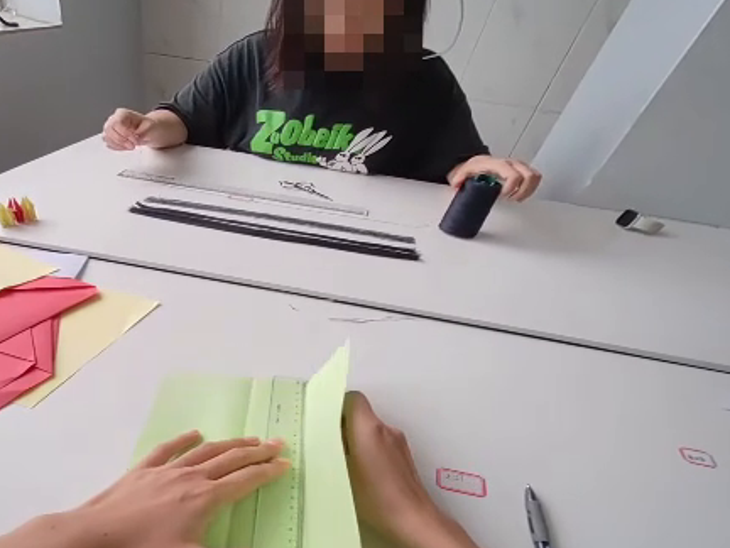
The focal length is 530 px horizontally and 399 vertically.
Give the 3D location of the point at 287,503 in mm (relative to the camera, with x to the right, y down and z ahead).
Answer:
(-50, 209, 337)

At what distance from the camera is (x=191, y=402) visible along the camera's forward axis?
0.413 meters

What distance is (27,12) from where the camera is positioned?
124.1cm

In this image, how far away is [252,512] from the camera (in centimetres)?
32.4

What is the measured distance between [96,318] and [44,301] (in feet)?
0.192

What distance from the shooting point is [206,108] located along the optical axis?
1.071 meters

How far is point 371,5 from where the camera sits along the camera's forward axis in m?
0.879

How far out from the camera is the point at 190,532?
0.870ft

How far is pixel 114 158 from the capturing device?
92.0 cm

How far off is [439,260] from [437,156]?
386 millimetres

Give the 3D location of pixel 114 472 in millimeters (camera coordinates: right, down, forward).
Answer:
(-180, 188, 336)

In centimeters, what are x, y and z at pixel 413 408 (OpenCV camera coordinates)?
(4.4, 15.7, 47.0)

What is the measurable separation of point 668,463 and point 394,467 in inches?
11.43

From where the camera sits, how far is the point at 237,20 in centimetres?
170.5

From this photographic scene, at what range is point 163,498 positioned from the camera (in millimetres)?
276
